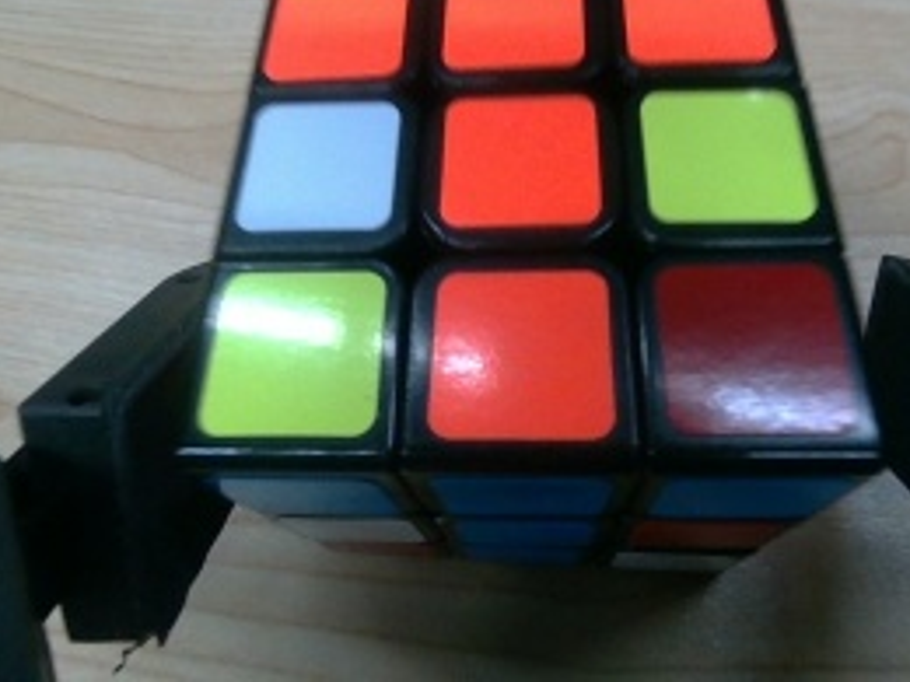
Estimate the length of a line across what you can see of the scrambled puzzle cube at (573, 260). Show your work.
Actual size ≈ 4.8 cm
Edge pixels: (222, 260), (838, 260)
Size in the image = 838 - 222 = 616 px
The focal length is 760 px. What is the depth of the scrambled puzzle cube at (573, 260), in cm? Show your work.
Distance = focal length * actual size / size in the image = 760 * 4.8 / 616 = 5.9 cm
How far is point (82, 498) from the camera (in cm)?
6.2
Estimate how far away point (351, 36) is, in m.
0.070
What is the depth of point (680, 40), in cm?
6.6
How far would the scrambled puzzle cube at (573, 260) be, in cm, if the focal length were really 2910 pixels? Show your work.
Distance = focal length * actual size / size in the image = 2910 * 4.8 / 616 = 22.7 cm
